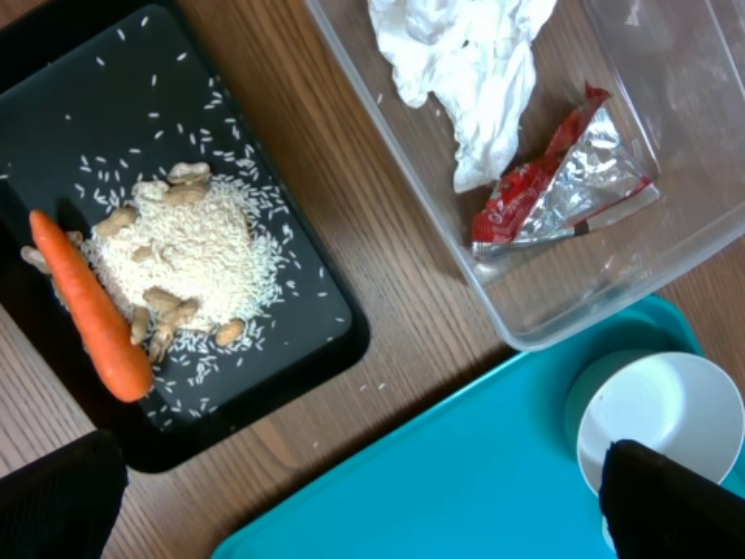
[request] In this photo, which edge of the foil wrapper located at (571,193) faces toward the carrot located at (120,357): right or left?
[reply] Left.
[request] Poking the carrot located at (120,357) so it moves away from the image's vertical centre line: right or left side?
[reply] Right.
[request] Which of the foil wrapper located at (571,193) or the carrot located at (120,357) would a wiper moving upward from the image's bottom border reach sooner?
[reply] The carrot.
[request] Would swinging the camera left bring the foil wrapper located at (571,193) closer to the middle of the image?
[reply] No.
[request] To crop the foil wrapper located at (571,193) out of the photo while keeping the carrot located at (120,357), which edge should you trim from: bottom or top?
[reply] Top.
